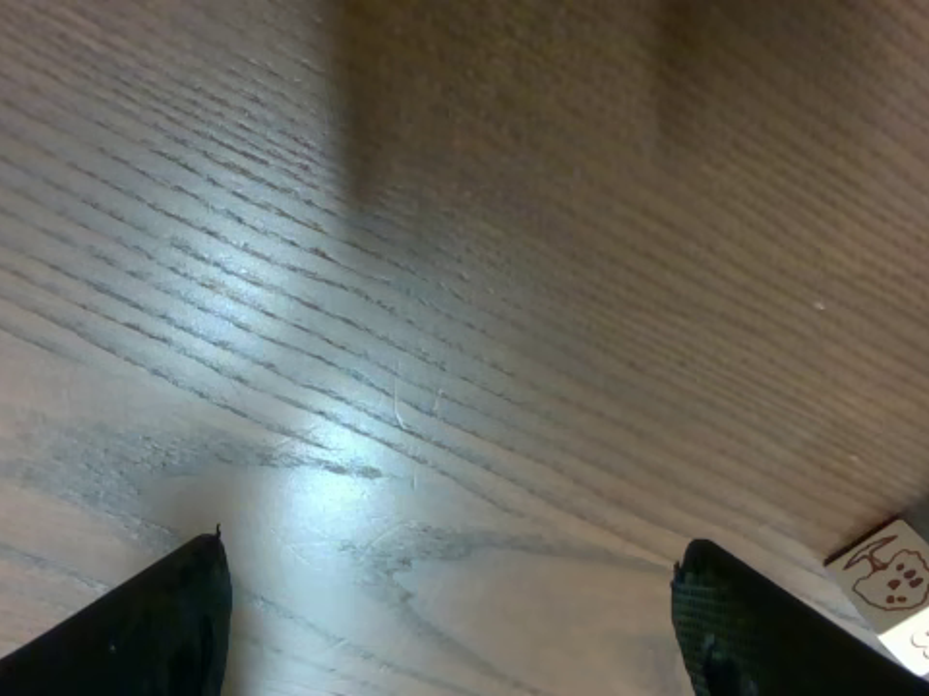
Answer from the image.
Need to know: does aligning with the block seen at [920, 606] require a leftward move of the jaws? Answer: No
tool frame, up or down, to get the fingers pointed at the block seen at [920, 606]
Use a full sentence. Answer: In the tool frame, pointing straight at the block seen at [920, 606] requires the gripper to move down.
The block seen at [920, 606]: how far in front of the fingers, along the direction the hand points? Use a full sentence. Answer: The forward distance from the fingertips along the gripper's pointing direction to the block seen at [920, 606] is 6.4 centimetres.
